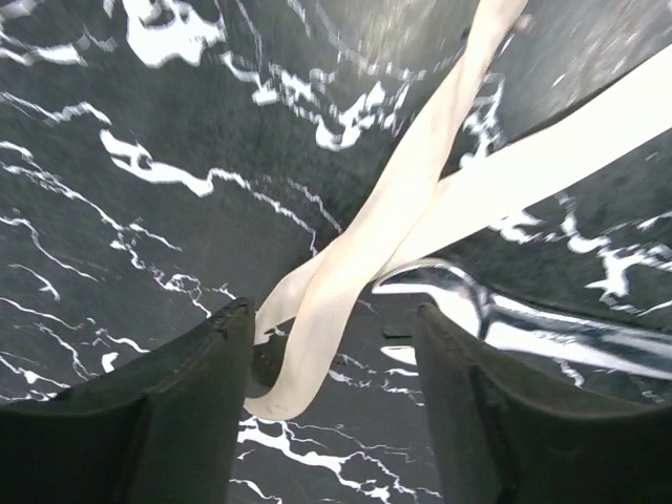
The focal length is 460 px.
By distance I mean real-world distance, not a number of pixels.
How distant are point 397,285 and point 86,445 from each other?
150 mm

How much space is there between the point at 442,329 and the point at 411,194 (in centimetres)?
7.5

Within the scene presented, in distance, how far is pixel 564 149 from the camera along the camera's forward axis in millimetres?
165

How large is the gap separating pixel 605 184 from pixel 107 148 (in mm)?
200

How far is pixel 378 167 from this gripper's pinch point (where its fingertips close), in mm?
63

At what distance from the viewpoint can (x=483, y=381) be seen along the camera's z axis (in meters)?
0.082

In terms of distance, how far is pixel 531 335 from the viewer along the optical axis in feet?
0.615

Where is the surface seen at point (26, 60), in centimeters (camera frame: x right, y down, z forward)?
(-12.8, -7.9, 18.7)

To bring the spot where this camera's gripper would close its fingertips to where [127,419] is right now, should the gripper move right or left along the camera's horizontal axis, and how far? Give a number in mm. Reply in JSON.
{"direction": "left", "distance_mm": 27}

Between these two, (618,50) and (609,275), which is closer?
(618,50)

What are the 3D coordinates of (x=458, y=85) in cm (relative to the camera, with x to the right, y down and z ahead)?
(4.4, -6.0, 16.4)

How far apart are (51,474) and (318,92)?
0.152m

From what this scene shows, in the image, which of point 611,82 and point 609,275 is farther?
point 609,275

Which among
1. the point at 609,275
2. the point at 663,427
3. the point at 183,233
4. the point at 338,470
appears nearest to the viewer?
the point at 663,427

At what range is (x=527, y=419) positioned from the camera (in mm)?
60

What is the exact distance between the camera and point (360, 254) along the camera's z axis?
0.609 ft

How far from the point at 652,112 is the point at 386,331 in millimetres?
129

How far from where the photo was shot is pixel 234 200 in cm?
19.2

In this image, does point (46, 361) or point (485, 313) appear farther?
point (46, 361)

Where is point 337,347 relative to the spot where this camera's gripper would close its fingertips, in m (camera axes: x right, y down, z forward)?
(0.002, 0.023, 0.051)

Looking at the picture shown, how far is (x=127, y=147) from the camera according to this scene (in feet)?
0.631

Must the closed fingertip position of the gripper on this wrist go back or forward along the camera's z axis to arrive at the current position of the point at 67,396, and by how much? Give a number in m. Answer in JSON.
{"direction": "back", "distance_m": 0.074}

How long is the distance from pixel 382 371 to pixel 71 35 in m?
0.192

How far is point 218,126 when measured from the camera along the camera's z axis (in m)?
0.183

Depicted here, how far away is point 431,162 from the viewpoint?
17.2 centimetres

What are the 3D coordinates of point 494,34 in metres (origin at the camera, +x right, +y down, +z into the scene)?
(0.055, -0.076, 0.158)

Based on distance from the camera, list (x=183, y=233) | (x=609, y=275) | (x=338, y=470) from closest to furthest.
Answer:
(x=609, y=275) < (x=183, y=233) < (x=338, y=470)
